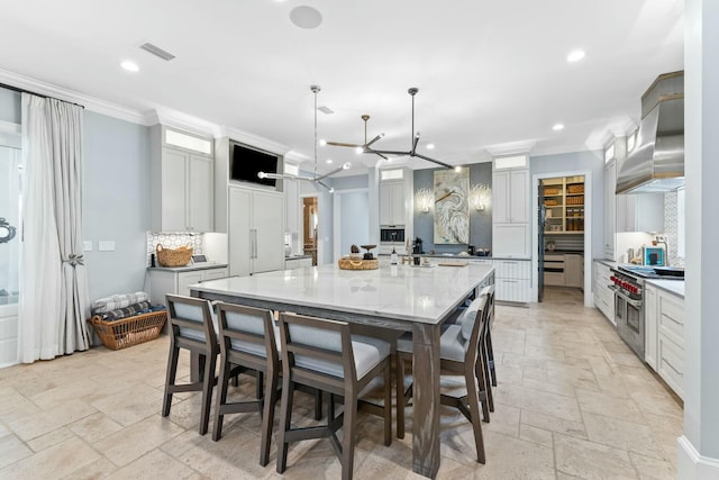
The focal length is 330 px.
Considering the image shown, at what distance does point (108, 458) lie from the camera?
5.98 ft

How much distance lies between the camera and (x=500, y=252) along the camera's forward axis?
594cm

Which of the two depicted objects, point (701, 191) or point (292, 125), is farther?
point (292, 125)

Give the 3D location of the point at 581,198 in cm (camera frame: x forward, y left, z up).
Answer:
(740, -497, 93)

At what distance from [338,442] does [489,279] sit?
267cm

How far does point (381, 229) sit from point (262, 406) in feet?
17.2

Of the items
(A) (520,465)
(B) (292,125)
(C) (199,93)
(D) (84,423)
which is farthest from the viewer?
(B) (292,125)

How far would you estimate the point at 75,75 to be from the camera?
3.19m

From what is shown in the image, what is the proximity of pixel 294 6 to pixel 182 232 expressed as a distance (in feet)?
10.8

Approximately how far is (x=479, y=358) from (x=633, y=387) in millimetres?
1618

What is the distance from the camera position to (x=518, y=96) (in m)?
3.64

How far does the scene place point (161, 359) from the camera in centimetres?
333

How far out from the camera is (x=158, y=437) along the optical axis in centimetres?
200

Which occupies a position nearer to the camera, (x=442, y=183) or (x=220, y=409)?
(x=220, y=409)

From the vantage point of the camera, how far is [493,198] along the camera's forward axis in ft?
19.7

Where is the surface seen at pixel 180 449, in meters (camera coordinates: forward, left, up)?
(1.89, 1.03, -1.20)

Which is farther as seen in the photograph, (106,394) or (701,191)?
(106,394)

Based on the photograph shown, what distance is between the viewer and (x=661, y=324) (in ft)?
9.20

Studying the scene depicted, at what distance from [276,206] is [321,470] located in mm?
4435

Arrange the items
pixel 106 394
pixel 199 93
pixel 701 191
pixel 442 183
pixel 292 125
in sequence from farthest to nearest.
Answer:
pixel 442 183
pixel 292 125
pixel 199 93
pixel 106 394
pixel 701 191

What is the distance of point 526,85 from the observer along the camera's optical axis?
339cm

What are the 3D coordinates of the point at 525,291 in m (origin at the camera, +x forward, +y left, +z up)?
(5.64, -2.83, -0.88)

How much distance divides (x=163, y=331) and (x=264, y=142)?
3.09m
